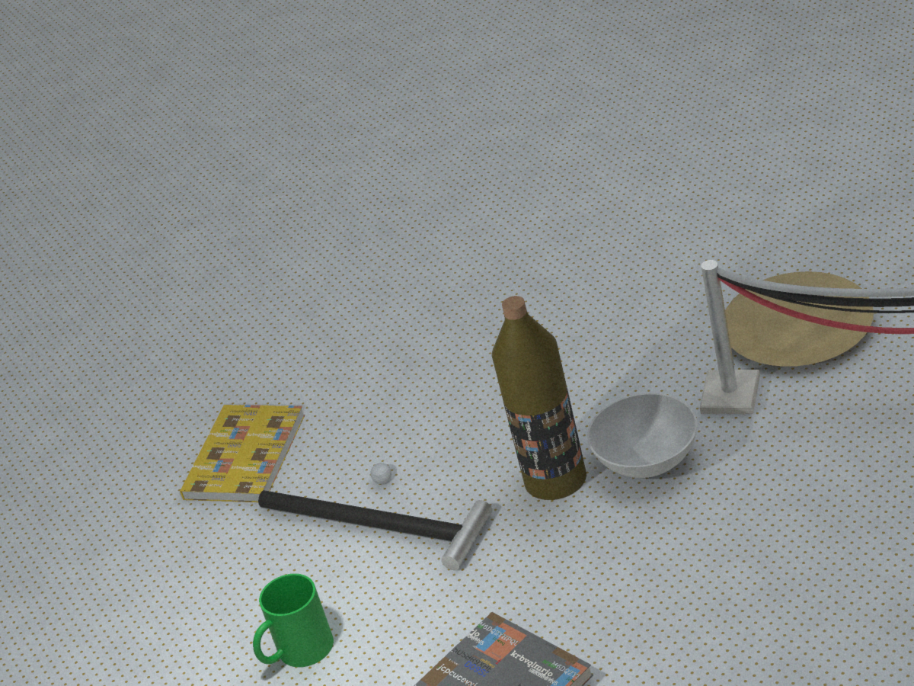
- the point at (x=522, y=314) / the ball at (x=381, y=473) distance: 0.38 m
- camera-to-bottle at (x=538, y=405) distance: 2.69 m
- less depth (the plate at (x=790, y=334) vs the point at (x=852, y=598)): the point at (x=852, y=598)
